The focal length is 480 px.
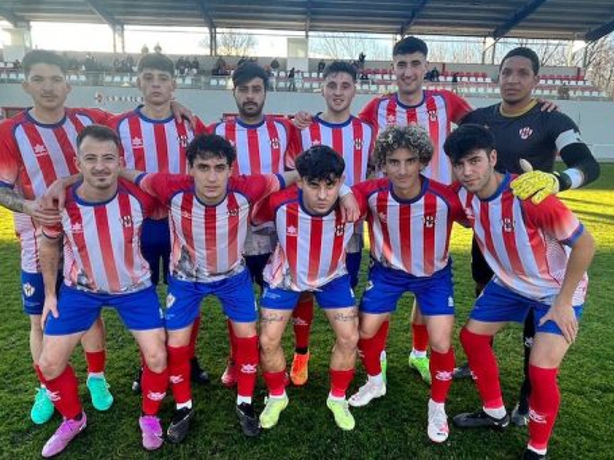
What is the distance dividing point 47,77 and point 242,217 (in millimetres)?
1410

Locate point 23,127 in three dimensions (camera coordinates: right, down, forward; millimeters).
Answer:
(-1690, -612, 2917)

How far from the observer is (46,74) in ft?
9.47

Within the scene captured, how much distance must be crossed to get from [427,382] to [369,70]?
25155 mm

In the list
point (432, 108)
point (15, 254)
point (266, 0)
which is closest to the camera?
point (432, 108)

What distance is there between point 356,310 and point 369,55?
40.1 m

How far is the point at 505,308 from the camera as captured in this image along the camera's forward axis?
2.77 metres

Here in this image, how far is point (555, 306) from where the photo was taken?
2462 mm

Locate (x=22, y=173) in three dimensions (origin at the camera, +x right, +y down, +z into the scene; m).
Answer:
(-1.73, -0.35, 2.98)

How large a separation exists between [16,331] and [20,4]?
2865 cm

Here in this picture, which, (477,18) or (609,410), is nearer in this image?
(609,410)

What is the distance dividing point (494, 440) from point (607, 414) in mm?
814

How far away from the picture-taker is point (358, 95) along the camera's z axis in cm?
2306

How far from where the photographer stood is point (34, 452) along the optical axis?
2.60m

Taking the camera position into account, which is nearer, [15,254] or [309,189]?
[309,189]

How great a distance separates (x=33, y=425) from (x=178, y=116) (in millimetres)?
2072

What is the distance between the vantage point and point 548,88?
23.2 m

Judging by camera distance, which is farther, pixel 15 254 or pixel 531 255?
pixel 15 254

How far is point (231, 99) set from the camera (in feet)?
75.9

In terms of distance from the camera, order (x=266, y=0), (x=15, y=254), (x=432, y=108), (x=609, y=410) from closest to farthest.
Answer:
(x=609, y=410)
(x=432, y=108)
(x=15, y=254)
(x=266, y=0)

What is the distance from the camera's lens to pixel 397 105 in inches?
141

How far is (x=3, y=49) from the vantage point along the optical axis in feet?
89.4

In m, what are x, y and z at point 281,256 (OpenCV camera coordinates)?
(-0.16, 0.17, 3.03)
